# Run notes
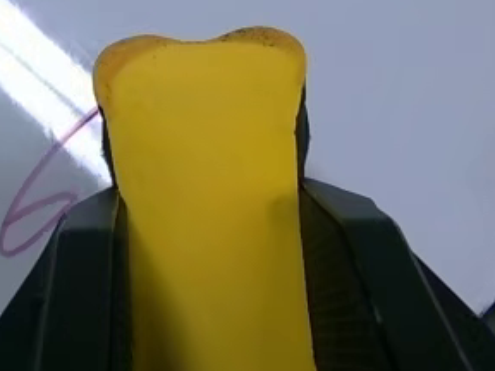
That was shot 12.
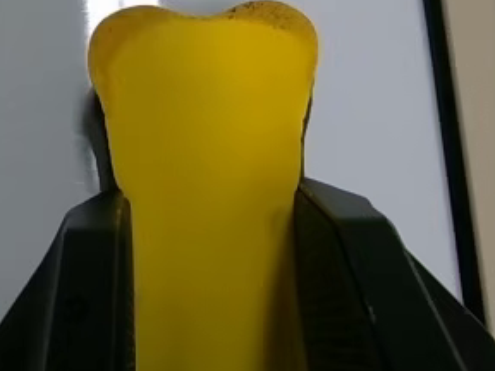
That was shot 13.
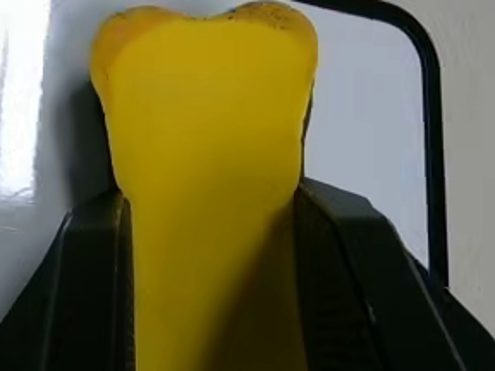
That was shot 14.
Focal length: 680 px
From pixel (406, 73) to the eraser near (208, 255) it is 2.8 inches.
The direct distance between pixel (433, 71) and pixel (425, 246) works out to 1.5 inches.
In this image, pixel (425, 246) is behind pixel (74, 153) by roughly 1.5 inches.
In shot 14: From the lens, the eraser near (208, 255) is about 3.8 inches away.
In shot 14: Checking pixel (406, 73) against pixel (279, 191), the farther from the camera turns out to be pixel (406, 73).
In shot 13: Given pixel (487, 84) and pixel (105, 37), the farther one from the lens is pixel (487, 84).
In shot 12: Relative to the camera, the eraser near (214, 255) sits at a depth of 3.8 inches.
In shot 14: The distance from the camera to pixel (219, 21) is 3.8 inches.
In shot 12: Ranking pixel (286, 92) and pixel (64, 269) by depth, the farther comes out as pixel (286, 92).
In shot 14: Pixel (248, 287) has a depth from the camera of 3.9 inches.
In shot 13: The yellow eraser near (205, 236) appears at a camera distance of 3.7 inches.
